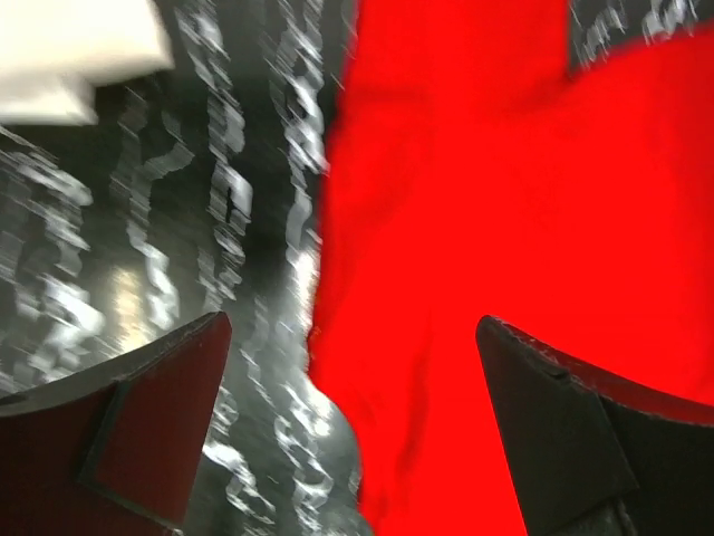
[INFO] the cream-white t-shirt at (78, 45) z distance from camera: 20.4 cm
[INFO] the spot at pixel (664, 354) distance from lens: 43.4 cm
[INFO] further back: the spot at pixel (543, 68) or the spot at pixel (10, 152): the spot at pixel (543, 68)
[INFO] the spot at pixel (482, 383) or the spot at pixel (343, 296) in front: the spot at pixel (343, 296)
